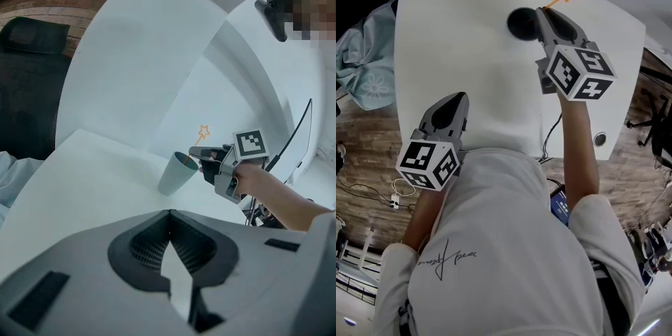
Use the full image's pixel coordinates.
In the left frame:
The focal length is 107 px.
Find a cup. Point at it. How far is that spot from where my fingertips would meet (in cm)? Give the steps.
Where the fingertips would meet: pixel (173, 208), depth ≈ 11.0 cm
Cup: pixel (176, 173), depth ≈ 26.5 cm
Forward = object depth - fingertip depth = 26.5 - 11.0 = 15.5 cm
Right of the fingertips ≈ 1.7 cm
Down from the fingertips ≈ -1.6 cm
Distance = √(forward² + right² + down²) = √(15.5² + 1.7² + (-1.6)²) = 15.7 cm
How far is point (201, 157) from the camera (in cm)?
26.2
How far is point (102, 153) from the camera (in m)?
0.306
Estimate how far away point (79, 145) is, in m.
0.273
